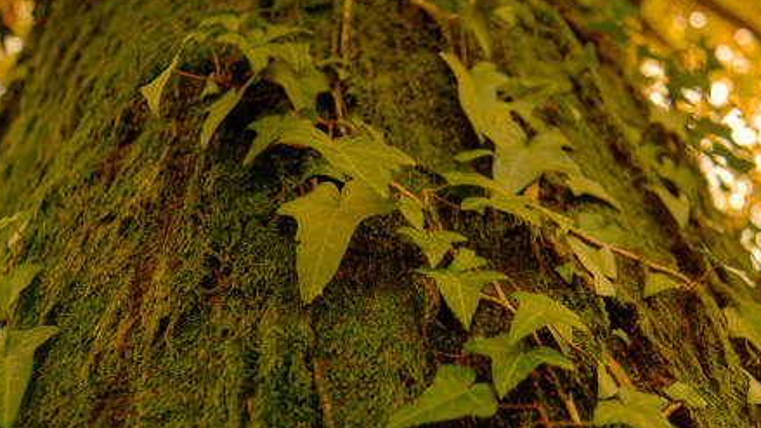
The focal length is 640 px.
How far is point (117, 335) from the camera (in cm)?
25.9
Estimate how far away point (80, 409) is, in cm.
23.9
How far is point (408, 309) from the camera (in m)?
0.27
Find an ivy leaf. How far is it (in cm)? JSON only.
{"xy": [351, 155], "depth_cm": 26.8}
